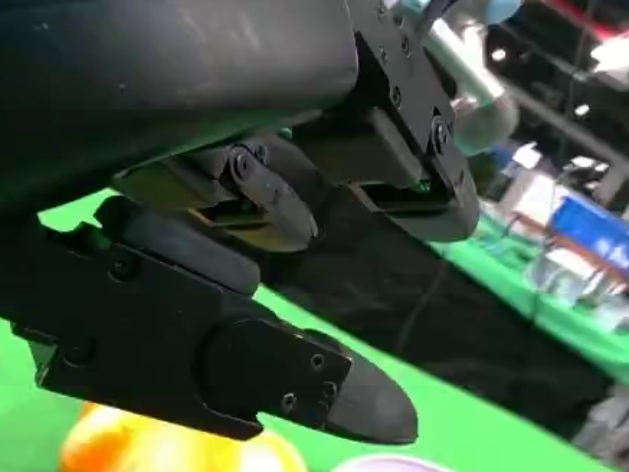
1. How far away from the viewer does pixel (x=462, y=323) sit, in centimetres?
92.0
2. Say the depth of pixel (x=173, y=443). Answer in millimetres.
220
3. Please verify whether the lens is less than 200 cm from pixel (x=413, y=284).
Yes
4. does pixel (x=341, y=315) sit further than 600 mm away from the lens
Yes
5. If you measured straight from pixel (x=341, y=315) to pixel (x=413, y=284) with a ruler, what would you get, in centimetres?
12.9
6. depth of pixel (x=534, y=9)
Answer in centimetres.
560.4
